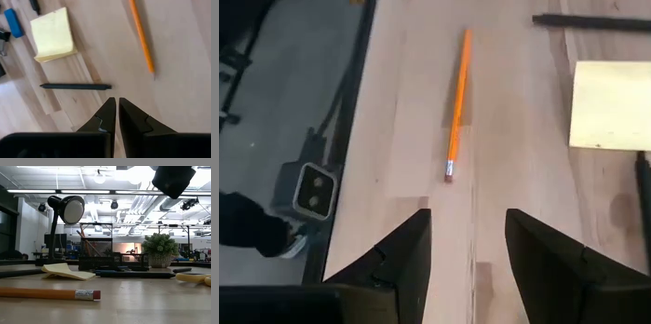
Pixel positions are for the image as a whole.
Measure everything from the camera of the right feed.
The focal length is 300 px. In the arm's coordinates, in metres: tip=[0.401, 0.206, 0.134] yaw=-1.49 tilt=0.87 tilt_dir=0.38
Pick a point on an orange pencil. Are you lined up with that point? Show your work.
Orange pencil: at (457, 102)
Where the gripper would land, going straight down: (518, 270)
Gap right in the image ≈ -0.040 m
Gap up in the image ≈ 0.157 m
Image right, in the arm's axes = (cos(yaw), sin(yaw)) = (cos(-1.49), sin(-1.49)) = (0.081, -0.997)
Image up, in the arm's axes = (-sin(yaw), cos(yaw)) = (0.997, 0.081)
Move = gap right × image right + gap up × image up = -0.040 × (0.081, -0.997) + 0.157 × (0.997, 0.081) = (0.153, 0.053) m
New position = tip + move = (0.401, 0.206) + (0.153, 0.053) = (0.554, 0.259) m
Distance to move = √(0.153² + 0.053²) = 0.162 m
Lined up (within 0.02 m)? 0.162 ≥ 0.02, so no
